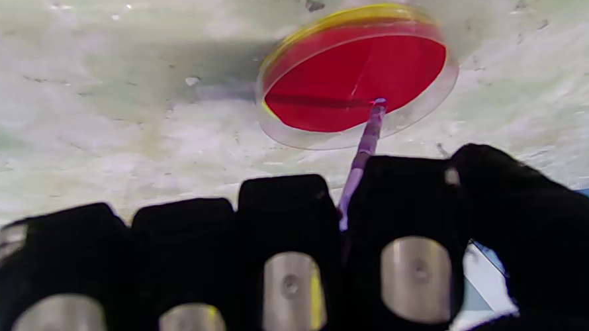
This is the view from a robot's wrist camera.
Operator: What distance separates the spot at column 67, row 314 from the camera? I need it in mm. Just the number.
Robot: 53
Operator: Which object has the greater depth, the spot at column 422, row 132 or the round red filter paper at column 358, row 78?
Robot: spot at column 422, row 132
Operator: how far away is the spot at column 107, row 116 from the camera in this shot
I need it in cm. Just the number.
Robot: 15.7
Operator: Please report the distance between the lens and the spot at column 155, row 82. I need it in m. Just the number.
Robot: 0.142
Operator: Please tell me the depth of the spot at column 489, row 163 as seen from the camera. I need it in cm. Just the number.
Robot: 7.6
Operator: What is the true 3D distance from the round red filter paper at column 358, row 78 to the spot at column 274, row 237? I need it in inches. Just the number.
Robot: 4.1
